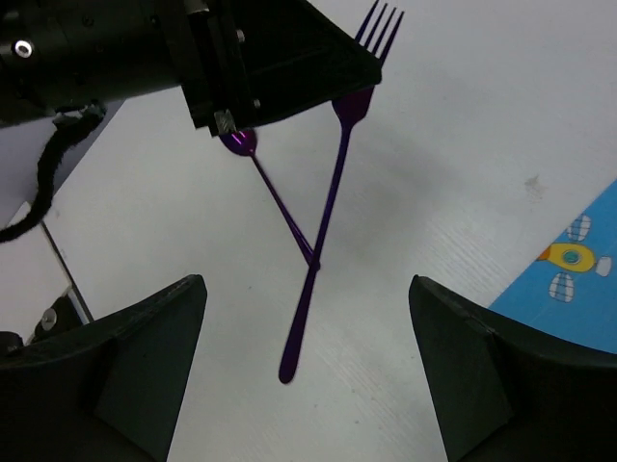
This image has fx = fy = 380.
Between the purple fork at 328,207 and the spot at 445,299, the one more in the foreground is the spot at 445,299.
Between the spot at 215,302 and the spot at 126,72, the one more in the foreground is the spot at 126,72.
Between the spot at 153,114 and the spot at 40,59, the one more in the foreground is the spot at 40,59.
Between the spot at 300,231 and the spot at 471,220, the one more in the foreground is the spot at 471,220.
